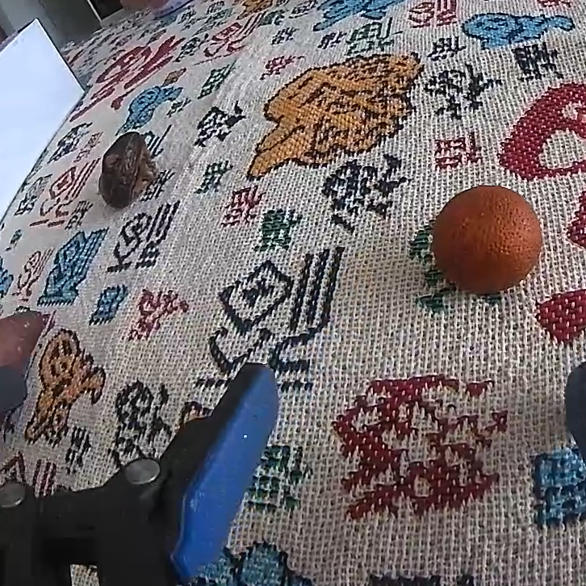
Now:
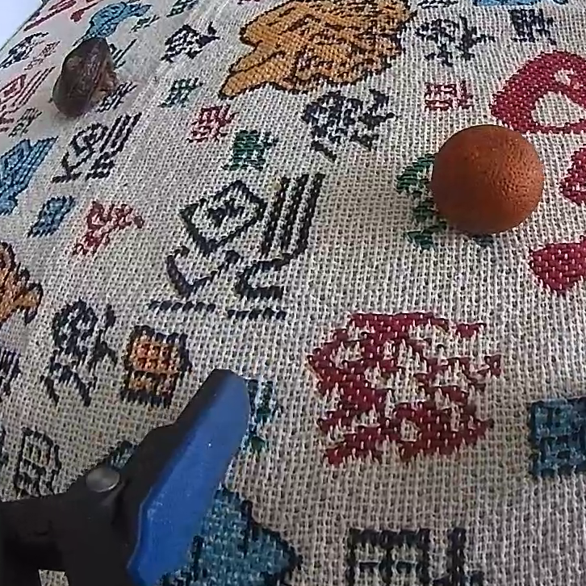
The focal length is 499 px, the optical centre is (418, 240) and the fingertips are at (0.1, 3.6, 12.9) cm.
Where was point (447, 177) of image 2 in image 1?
[445, 244]
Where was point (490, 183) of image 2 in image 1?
[486, 246]
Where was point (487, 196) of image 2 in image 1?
[485, 258]
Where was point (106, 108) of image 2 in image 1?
[149, 197]
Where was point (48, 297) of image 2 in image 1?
[111, 379]
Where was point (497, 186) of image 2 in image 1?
[493, 248]
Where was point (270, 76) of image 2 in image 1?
[292, 152]
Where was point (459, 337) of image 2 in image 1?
[468, 396]
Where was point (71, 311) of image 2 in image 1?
[131, 391]
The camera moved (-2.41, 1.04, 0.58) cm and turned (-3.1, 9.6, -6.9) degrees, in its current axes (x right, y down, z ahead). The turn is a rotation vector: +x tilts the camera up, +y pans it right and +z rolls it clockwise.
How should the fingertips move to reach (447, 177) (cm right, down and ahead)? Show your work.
Same point in image 1: (445, 244)
Lens distortion: small
With the camera's turn undone = (445, 244) rotated by (3.1, -9.6, 6.9) degrees = (362, 215)
Parallax in x = 362 − 447 = -85 px
Pixels from centre = 362 − 418 = -56 px
Depth = (focal length × move right − pixels from centre × move ahead) / parallax = (499 × (-2.41) − (-56) × 0.58) / (-85) = (-1202.59 − (-32.48)) / (-85) = -1170.11 / (-85) = 13.8 cm
Right of the camera = (x − centre x) × depth / focal length = (447 − 418) × 13.8 / 499 = 0.8 cm
Down from the camera = (y − centre y) × depth / focal length = (177 − 240) × 13.8 / 499 = -1.7 cm
Offset = (right, down, depth) − fingertips = (0.8, -1.7, 13.8) − (0.1, 3.6, 12.9) = (0.7, -5.3, 0.9) cm
Between the fingers? no
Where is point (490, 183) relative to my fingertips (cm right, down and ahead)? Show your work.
Same point in image 1: (486, 246)
Lens distortion: small
With the camera's turn undone = (486, 246) rotated by (3.1, -9.6, 6.9) degrees = (403, 222)
Parallax in x = 403 − 490 = -87 px
Pixels from centre = 403 − 418 = -15 px
Depth = (focal length × move right − pixels from centre × move ahead) / parallax = (499 × (-2.41) − (-15) × 0.58) / (-87) = (-1202.59 − (-8.7)) / (-87) = -1193.89 / (-87) = 13.7 cm
Right of the camera = (x − centre x) × depth / focal length = (490 − 418) × 13.7 / 499 = 2.0 cm
Down from the camera = (y − centre y) × depth / focal length = (183 − 240) × 13.7 / 499 = -1.6 cm
Offset = (right, down, depth) − fingertips = (2.0, -1.6, 13.7) − (0.1, 3.6, 12.9) = (1.9, -5.2, 0.8) cm
Between the fingers? no
